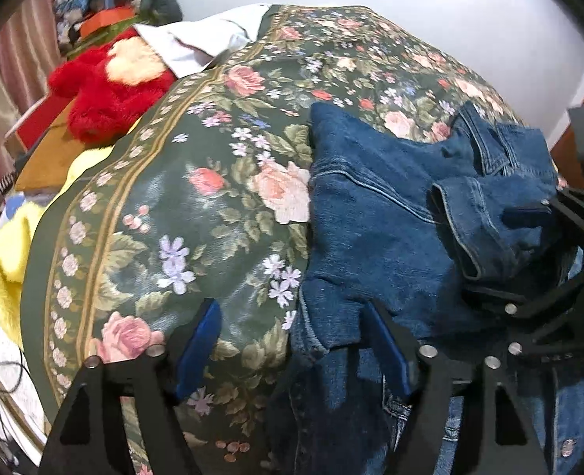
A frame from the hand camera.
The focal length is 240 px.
- What's the distance from my viewpoint to the surface at (158, 264)?
[a] 10.7 cm
[b] 5.1 cm
- a
- What's the distance from my viewpoint to the surface at (282, 81)?
[a] 23.8 cm
[b] 16.9 cm
- a
- What's the distance from my viewpoint to the surface at (352, 428)?
[a] 10.1 cm
[b] 14.3 cm
[c] 7.1 cm
- a
- What's the distance from my viewpoint to the surface at (426, 157)?
[a] 21.2 cm
[b] 31.1 cm
[c] 67.0 cm
[d] 45.6 cm
- a
